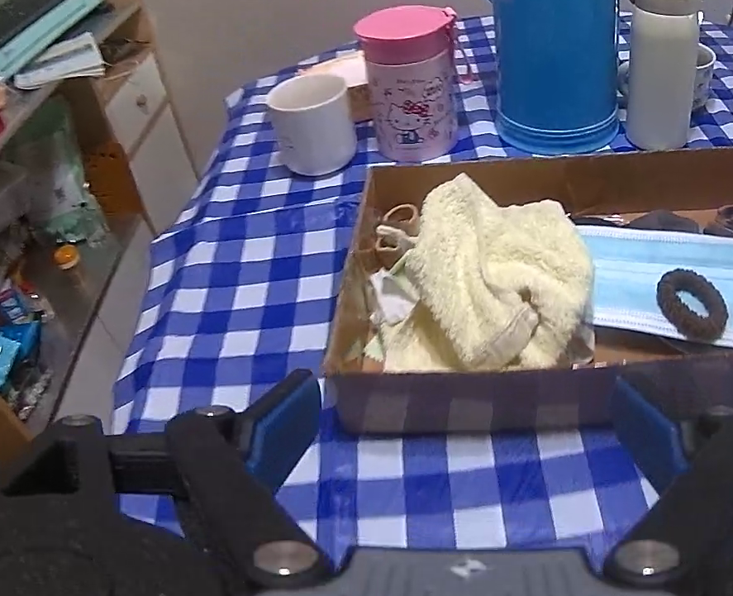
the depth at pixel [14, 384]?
Estimated at 32.1in.
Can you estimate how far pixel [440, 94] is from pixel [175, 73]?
About 39.2in, straight-line.
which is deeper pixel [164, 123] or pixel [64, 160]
I think pixel [164, 123].
